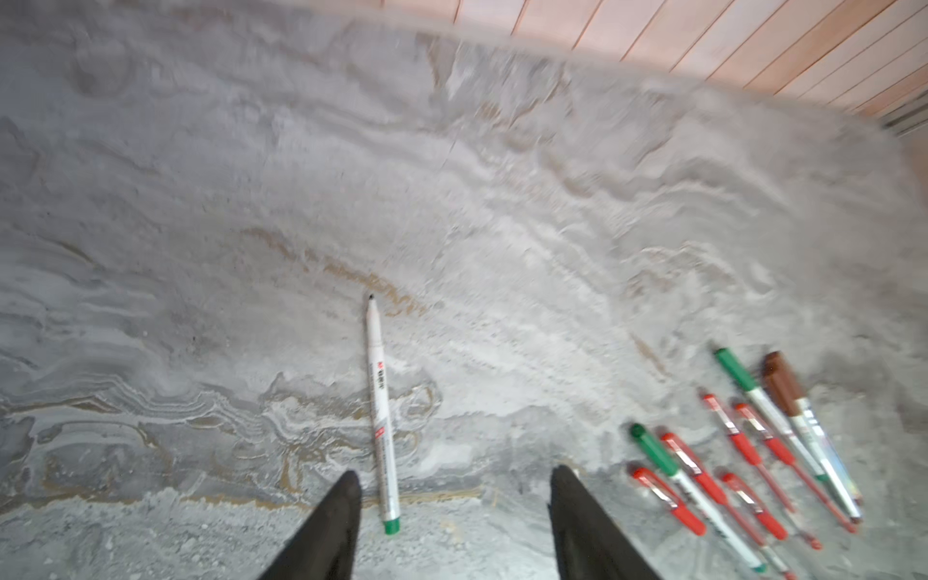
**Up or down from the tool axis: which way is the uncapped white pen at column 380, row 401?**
down

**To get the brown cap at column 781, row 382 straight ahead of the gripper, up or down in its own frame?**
down

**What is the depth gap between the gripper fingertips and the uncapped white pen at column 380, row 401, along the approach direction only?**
approximately 8.9 cm

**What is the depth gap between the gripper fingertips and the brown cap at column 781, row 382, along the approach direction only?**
approximately 17.1 cm

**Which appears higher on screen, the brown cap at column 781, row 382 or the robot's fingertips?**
the brown cap at column 781, row 382

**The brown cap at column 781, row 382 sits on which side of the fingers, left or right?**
right

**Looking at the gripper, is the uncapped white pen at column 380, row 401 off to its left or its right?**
left

